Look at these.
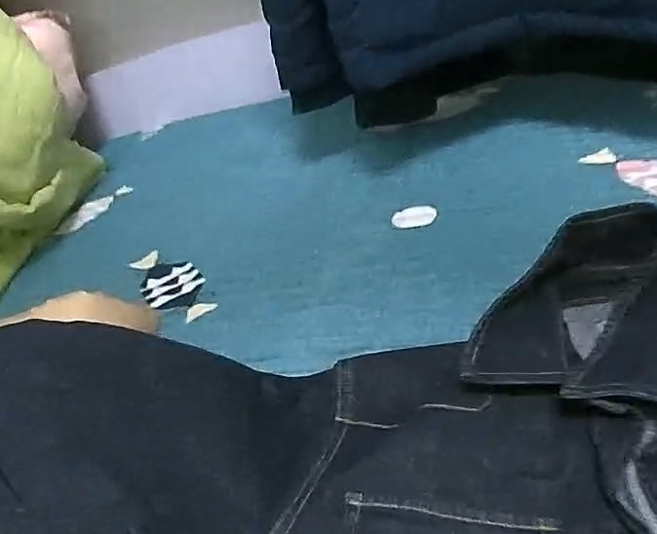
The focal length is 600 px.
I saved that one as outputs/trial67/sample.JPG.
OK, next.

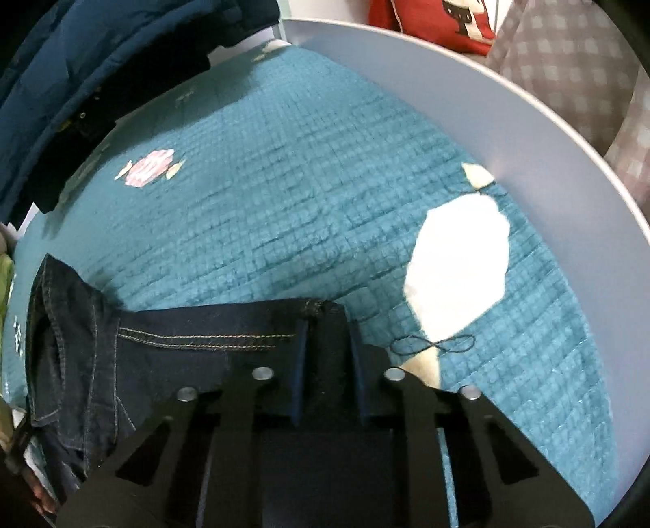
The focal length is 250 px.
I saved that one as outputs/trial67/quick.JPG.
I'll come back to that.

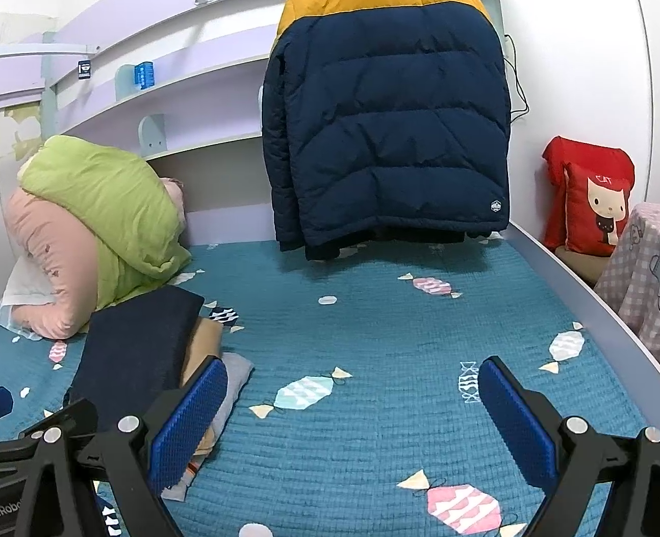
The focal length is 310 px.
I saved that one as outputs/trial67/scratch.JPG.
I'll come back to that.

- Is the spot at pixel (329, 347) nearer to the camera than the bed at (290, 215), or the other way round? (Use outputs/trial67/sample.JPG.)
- the spot at pixel (329, 347)
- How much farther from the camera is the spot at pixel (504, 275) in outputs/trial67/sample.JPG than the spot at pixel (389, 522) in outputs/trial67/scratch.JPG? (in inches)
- 8.3 inches
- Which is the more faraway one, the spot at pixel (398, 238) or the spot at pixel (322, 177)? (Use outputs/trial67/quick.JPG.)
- the spot at pixel (322, 177)
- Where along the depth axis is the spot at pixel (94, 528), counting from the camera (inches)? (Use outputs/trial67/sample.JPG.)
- 11.3 inches
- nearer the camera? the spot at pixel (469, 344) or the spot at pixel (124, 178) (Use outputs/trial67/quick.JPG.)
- the spot at pixel (469, 344)
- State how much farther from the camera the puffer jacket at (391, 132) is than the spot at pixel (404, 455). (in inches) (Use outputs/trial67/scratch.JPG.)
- 11.0 inches
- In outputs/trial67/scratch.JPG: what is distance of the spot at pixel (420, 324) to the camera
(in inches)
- 24.9 inches
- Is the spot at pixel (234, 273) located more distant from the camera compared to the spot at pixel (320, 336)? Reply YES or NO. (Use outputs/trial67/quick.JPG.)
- YES
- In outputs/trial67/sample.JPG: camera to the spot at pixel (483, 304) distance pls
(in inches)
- 18.5 inches
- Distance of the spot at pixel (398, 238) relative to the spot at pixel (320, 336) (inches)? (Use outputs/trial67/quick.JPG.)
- 3.1 inches
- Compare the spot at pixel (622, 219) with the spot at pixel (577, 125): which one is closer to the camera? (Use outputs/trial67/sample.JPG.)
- the spot at pixel (622, 219)
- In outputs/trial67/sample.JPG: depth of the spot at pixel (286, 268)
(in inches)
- 23.1 inches
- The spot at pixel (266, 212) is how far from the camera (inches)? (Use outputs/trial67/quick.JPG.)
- 7.2 inches
